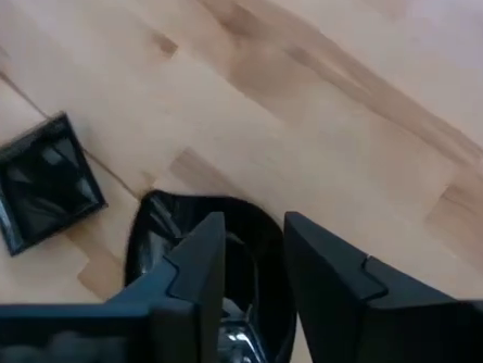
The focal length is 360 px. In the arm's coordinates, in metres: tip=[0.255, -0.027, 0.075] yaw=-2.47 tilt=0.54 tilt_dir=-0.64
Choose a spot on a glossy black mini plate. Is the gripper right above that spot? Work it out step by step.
Glossy black mini plate: pixel (36, 174)
Spot straight below the gripper: (272, 230)
Offset right in the picture ≈ -0.139 m
Offset up in the picture ≈ 0.033 m
Picture right, in the arm's axes = (cos(yaw), sin(yaw)) = (cos(-2.47), sin(-2.47)) = (-0.783, -0.622)
Picture up, in the arm's axes = (-sin(yaw), cos(yaw)) = (0.622, -0.783)
Move = offset right × picture right + offset up × picture up = -0.139 × (-0.783, -0.622) + 0.033 × (0.622, -0.783) = (0.129, 0.061) m
Goal = tip + move = (0.255, -0.027) + (0.129, 0.061) = (0.384, 0.034) m
Distance to move = √(0.129² + 0.061²) = 0.143 m
Lined up (within 0.02 m)? 0.143 ≥ 0.02, so no
